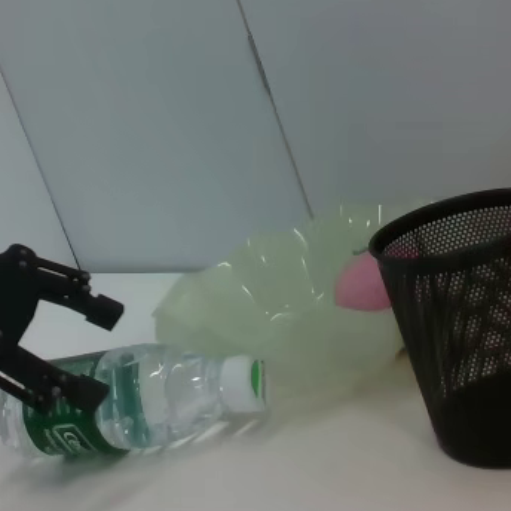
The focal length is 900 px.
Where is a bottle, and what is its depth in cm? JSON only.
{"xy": [168, 395], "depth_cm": 48.5}
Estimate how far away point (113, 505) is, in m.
0.50
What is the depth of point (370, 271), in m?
0.54
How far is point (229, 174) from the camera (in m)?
0.78
